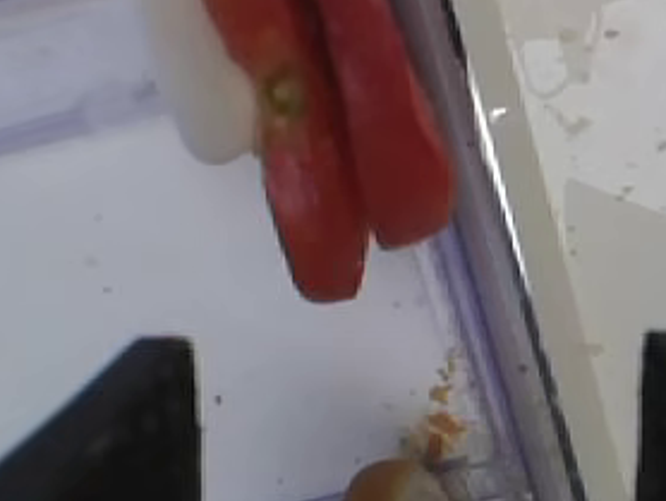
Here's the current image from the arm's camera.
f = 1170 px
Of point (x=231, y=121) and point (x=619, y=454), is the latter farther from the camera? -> Yes.
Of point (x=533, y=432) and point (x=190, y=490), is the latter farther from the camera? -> No.
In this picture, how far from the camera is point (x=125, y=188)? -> 0.271 metres.
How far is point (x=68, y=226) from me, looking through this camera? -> 0.276 metres.
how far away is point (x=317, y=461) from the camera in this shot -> 0.293 metres.
